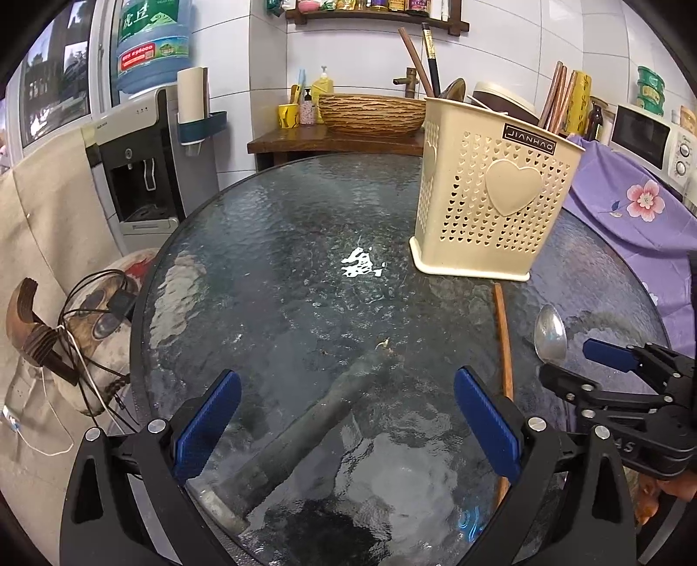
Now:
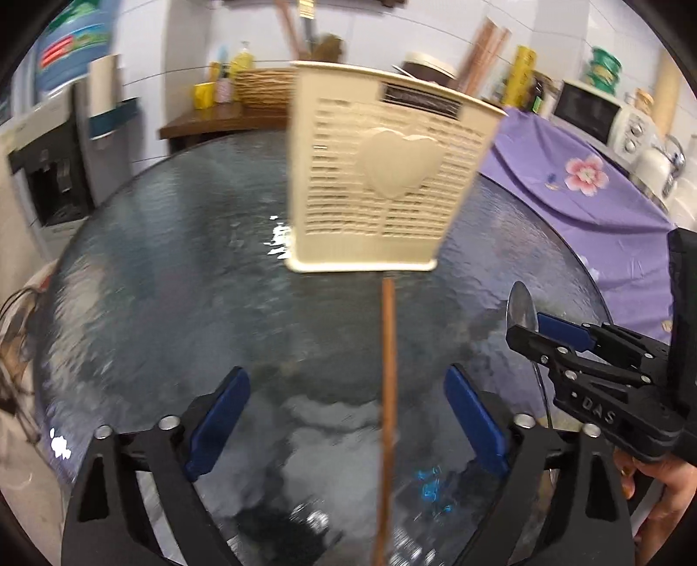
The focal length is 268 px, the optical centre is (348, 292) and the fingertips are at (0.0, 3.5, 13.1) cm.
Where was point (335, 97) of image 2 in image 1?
[469, 132]
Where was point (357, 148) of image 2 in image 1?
[483, 174]
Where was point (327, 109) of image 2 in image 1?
[463, 141]
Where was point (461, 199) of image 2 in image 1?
[553, 220]
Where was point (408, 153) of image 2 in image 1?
[519, 180]
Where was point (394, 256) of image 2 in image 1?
[499, 265]
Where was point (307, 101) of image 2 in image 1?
[448, 134]
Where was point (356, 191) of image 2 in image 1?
[480, 208]
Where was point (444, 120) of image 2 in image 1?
[544, 155]
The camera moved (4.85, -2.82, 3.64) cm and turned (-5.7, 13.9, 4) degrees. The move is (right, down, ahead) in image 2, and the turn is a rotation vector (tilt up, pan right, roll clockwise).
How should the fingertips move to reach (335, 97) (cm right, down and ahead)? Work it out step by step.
Match in image 1: (469, 132)
Lens distortion: too large to triangulate
Depth by eye ≈ 11.6 cm
Right of the camera ≈ -0.7 cm
Down from the camera ≈ -10.5 cm
Offset = (right, down, depth) − fingertips = (-0.7, -10.5, 11.6) − (0.0, 3.5, 13.1) = (-0.7, -14.0, -1.5) cm
Between the fingers? no
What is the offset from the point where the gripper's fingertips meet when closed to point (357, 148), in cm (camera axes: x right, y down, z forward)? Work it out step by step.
Match in image 1: (483, 174)
Lens distortion: too large to triangulate
Depth by eye ≈ 14.3 cm
Right of the camera ≈ 0.5 cm
Down from the camera ≈ -8.6 cm
Offset = (right, down, depth) − fingertips = (0.5, -8.6, 14.3) − (0.0, 3.5, 13.1) = (0.5, -12.1, 1.2) cm
Between the fingers? no
